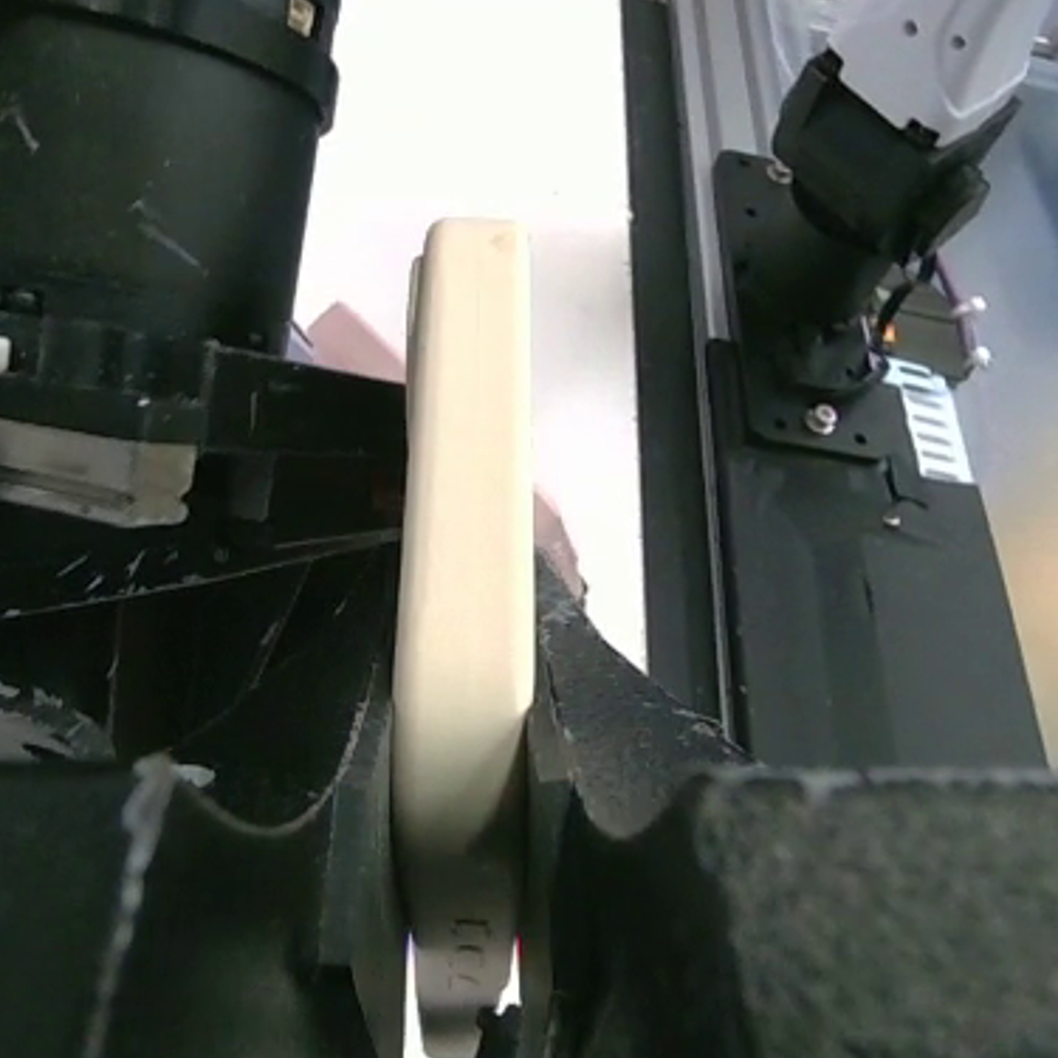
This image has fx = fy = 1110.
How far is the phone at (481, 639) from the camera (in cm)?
9.7
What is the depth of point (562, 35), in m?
0.654
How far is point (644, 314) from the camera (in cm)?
54.2
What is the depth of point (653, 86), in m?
0.654
